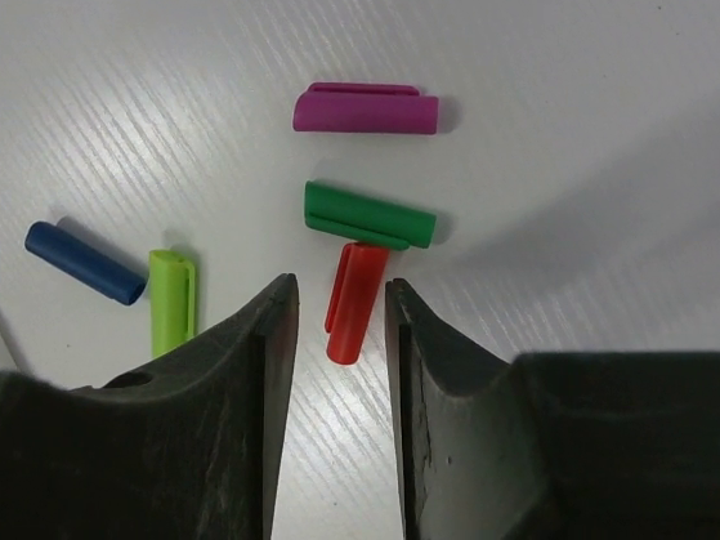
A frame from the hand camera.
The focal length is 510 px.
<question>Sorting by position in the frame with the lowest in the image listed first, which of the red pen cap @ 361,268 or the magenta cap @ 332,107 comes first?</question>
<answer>the red pen cap</answer>
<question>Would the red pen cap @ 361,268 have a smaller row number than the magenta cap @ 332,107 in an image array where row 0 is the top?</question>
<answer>no</answer>
